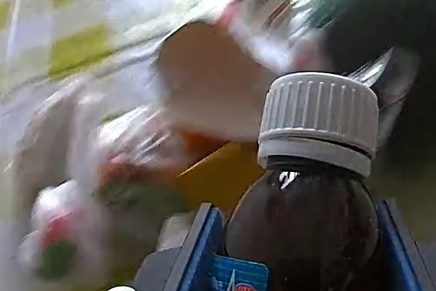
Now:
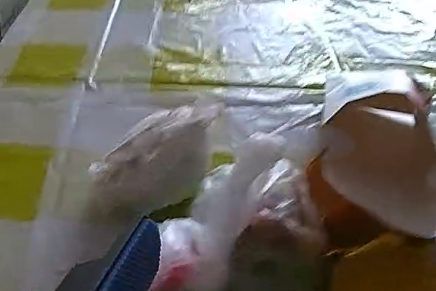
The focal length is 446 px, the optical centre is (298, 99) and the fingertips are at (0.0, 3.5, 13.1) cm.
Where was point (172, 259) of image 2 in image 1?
[46, 218]
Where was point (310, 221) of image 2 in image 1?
[174, 151]
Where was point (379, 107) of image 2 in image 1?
[190, 35]
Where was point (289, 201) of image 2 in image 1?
[147, 140]
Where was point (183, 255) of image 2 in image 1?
[55, 212]
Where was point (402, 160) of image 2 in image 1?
[236, 75]
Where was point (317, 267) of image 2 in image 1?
[180, 189]
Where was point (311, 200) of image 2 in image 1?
[174, 132]
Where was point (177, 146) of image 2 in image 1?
[50, 125]
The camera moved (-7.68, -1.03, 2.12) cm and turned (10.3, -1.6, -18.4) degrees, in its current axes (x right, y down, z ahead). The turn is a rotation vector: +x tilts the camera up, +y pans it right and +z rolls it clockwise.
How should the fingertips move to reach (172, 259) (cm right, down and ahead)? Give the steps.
Same point in image 1: (46, 218)
Lens distortion: too large to triangulate
Depth ~ 14.7 cm
Right of the camera ~ -4.5 cm
Down from the camera ~ 5.7 cm
Offset = (right, down, depth) - fingertips = (-4.5, 5.7, 14.7) - (0.0, 3.5, 13.1) = (-4.5, 2.2, 1.6) cm
Would closing now pinch that exact spot? no
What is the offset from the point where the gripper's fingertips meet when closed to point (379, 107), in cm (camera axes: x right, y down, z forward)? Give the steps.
Same point in image 1: (190, 35)
Lens distortion: small
Corrected for the turn = (190, 35) rotated by (-10.3, 1.6, 18.4) degrees = (217, 86)
Disparity in x = 217 - 379 = -162 px
Pixels from centre = 217 - 298 = -81 px
Depth = (focal length * move right - pixels from centre * move ahead) / disparity = (446 * (-7.68) - (-81) * 2.12) / (-162) = (-3425.28 - (-171.72)) / (-162) = -3253.56 / (-162) = 20.1 cm
Right of the camera = (x - centre x) * depth / focal length = (379 - 298) * 20.1 / 446 = 3.7 cm
Down from the camera = (y - centre y) * depth / focal length = (107 - 99) * 20.1 / 446 = 0.4 cm
Offset = (right, down, depth) - fingertips = (3.7, 0.4, 20.1) - (0.0, 3.5, 13.1) = (3.7, -3.1, 7.0) cm
Would closing now pinch that exact spot? no
